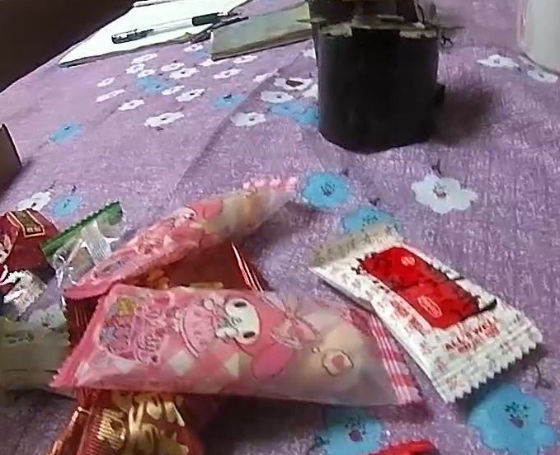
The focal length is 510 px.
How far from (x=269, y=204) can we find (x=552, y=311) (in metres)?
0.11

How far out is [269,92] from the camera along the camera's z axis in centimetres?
31.8

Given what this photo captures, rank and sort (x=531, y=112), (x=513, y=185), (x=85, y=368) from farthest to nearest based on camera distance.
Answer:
(x=531, y=112)
(x=513, y=185)
(x=85, y=368)

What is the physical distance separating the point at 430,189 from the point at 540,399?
0.11m

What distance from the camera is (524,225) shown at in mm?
182

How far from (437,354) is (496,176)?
108 millimetres

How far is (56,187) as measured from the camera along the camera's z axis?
0.950 feet

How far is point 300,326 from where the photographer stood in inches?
5.33

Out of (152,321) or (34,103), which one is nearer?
(152,321)

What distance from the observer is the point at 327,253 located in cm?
18.5

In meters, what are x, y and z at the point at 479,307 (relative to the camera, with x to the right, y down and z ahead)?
(0.060, 0.023, 0.143)

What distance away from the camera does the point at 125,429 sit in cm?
12.0

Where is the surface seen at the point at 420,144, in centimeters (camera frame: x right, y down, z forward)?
(6.5, -4.1, 23.4)

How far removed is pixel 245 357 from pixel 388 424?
4.5 centimetres

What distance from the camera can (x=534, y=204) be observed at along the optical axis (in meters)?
0.19

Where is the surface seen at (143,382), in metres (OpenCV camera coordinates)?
(-0.036, 0.037, 0.121)

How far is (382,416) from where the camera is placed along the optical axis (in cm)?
13.3

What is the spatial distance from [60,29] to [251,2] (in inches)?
44.54

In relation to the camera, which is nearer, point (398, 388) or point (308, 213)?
point (398, 388)

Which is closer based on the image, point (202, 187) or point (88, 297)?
point (88, 297)

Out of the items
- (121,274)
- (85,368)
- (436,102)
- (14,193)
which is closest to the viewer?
(85,368)

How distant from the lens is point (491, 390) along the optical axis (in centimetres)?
13.1

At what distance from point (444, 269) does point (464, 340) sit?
3.2 centimetres
